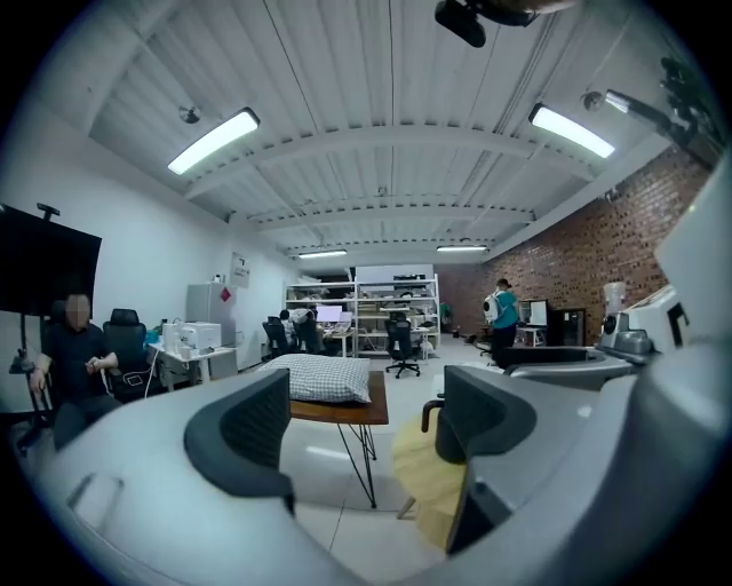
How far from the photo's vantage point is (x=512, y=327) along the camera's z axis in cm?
240.0

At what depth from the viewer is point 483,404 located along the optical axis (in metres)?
0.057
